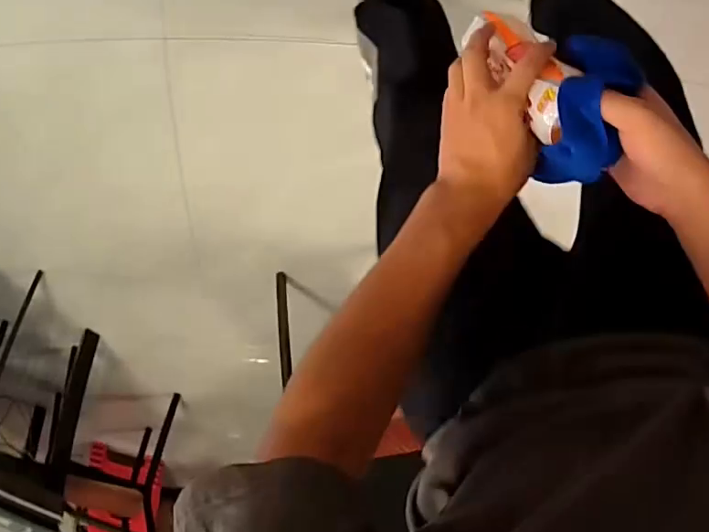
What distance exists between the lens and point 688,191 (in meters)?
0.351

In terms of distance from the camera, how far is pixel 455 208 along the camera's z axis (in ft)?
1.425

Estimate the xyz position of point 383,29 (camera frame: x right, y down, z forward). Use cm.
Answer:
(4.0, -40.1, 90.0)

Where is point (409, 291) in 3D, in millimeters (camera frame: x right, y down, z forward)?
(38, 18, 392)

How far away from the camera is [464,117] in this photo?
17.49 inches

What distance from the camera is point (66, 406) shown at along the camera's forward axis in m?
1.680

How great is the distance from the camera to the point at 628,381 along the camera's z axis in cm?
39.4

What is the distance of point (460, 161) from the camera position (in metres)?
0.443

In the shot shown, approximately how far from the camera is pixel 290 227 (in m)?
1.470

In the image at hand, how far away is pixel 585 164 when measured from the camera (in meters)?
0.387

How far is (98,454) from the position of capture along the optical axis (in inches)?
88.60
